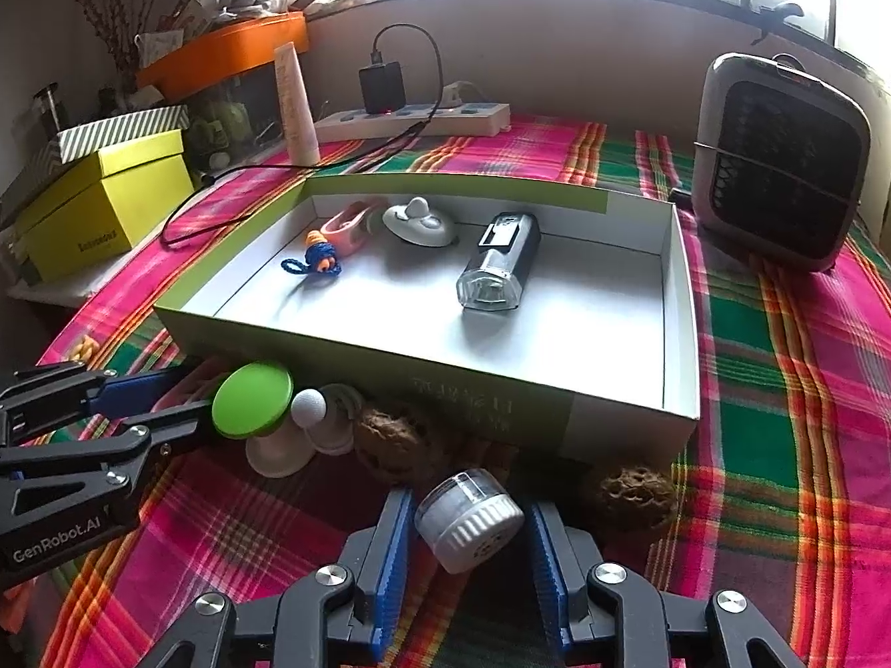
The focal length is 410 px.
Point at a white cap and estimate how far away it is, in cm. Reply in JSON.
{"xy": [469, 521], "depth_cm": 10.2}
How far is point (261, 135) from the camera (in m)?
0.470
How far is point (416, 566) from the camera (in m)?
0.118
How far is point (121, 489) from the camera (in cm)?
7.8
